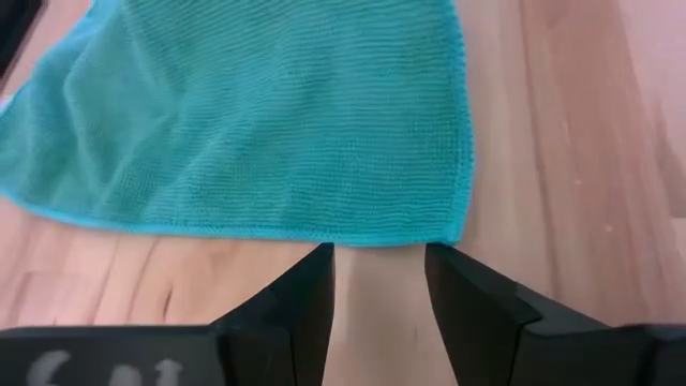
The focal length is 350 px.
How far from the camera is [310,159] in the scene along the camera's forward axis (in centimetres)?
13.9

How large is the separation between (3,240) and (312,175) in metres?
0.17

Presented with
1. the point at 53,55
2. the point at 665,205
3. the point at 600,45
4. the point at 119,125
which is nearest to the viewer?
the point at 665,205

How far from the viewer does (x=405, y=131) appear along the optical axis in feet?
0.43

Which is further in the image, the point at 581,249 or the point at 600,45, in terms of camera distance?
the point at 600,45

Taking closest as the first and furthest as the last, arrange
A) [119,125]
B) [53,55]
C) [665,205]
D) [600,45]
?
1. [665,205]
2. [600,45]
3. [119,125]
4. [53,55]

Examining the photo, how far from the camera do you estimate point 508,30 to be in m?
0.14

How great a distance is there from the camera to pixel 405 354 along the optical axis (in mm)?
111

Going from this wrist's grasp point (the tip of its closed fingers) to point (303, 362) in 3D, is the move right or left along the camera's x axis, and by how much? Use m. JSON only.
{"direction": "left", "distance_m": 0.018}

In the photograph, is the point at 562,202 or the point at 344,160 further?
the point at 344,160

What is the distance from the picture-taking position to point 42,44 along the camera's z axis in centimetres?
23.8

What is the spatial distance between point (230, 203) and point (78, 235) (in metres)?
0.09

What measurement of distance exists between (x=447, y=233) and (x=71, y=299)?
0.17 m

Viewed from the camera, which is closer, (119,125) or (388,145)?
(388,145)

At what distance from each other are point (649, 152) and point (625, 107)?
0.060ft

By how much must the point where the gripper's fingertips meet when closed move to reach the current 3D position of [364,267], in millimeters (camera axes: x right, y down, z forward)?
(-3, 6, 15)

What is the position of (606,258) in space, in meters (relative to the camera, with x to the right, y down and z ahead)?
(0.080, 0.019, 0.106)

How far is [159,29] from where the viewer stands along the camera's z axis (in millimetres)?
166

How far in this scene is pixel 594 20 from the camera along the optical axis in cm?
13.5

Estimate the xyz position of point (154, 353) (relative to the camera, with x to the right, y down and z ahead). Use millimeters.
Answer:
(-20, 16, 35)

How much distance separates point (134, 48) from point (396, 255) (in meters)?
0.17

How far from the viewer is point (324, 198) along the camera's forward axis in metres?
0.13

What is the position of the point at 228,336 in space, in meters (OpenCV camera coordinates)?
(-0.012, 0.014, 0.035)

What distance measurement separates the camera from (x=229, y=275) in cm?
13.7

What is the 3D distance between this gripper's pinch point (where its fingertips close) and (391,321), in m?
0.02

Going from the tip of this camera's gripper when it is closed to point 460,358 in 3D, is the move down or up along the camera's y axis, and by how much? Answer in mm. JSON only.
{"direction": "down", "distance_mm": 19}

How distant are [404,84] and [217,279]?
10.6cm
